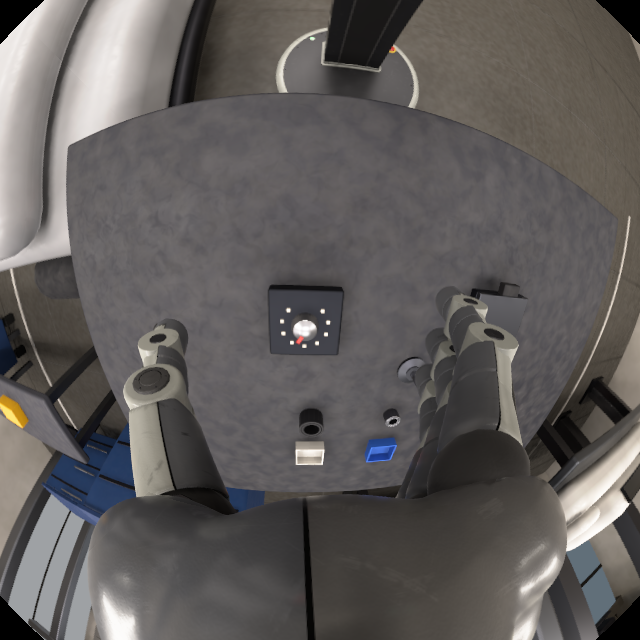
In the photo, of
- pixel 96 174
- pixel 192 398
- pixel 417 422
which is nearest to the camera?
pixel 96 174

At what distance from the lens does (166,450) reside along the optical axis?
0.200ft

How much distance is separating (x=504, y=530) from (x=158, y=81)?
110.7 cm

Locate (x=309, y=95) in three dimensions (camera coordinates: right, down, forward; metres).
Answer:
(-0.017, -0.368, 0.302)

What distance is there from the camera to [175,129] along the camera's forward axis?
305 millimetres

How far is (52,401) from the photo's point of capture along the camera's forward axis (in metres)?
0.798

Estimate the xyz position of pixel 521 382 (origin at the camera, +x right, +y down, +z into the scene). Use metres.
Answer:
(0.632, 0.196, 0.606)

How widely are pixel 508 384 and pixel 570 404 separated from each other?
4.224m

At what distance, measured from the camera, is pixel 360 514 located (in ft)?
0.090

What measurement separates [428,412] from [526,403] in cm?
88.4

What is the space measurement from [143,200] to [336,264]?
0.383m

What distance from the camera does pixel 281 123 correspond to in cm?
32.3

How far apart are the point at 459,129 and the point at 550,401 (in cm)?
101.7

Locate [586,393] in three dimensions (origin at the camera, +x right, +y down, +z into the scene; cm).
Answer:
(386.0, 106.5, 210.7)

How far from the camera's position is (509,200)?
0.383 m

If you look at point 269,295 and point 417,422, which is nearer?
point 269,295

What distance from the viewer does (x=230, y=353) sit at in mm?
498

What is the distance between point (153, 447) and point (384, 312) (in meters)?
0.455

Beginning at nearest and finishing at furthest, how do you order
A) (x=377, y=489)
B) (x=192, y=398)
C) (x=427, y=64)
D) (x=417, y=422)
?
(x=192, y=398) → (x=417, y=422) → (x=427, y=64) → (x=377, y=489)

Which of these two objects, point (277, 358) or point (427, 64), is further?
point (427, 64)

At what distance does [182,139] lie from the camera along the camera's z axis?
0.316 metres

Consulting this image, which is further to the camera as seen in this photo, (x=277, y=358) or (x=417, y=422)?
(x=417, y=422)

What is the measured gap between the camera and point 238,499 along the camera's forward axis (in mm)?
950
